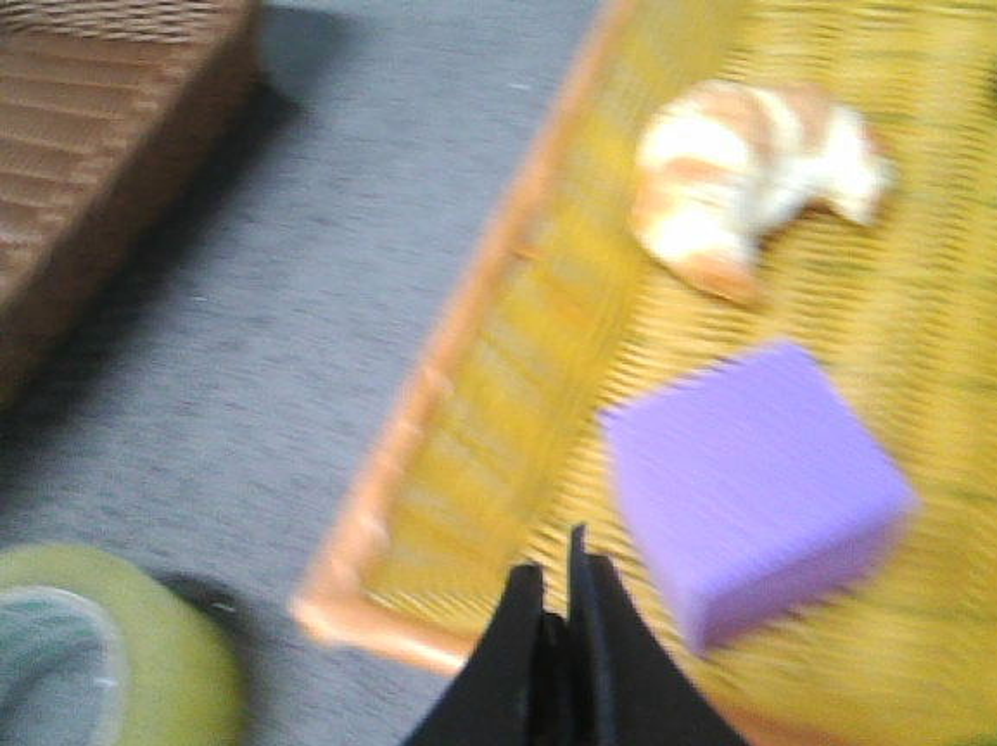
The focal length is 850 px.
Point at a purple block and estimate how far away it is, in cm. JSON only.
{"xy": [750, 493], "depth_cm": 22.2}
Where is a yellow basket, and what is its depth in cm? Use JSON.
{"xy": [441, 449], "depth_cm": 25.9}
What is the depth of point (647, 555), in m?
0.252
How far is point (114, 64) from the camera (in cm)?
47.4
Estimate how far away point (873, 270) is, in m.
0.339
